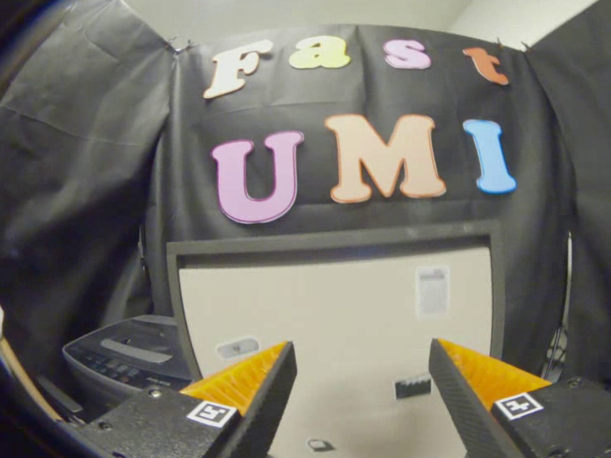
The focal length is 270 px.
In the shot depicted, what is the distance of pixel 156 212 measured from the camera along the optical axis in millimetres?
708

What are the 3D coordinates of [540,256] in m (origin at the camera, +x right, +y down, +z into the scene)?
(0.666, 0.092, 0.570)

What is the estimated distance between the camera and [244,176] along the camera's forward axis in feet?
2.410

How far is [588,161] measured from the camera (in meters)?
0.492

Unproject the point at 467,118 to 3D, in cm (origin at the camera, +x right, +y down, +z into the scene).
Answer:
(46.7, -39.3, 65.8)

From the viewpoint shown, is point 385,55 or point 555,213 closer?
point 555,213

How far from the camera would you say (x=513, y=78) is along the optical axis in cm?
65.7

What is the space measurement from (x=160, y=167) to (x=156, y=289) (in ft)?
1.305

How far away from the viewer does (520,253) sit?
588 millimetres

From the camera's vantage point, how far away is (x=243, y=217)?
722mm

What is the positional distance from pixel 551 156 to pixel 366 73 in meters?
0.675

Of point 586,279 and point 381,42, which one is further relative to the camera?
point 381,42

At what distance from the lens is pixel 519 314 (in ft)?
1.860

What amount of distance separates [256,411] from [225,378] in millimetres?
30

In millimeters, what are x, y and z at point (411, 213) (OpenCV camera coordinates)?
(270, -48, 661)

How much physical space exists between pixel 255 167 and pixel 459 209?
1.879 feet

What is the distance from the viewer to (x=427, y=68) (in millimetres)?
687

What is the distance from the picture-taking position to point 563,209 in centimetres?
56.7

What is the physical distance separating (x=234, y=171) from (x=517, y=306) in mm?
915

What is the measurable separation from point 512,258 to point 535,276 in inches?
4.18
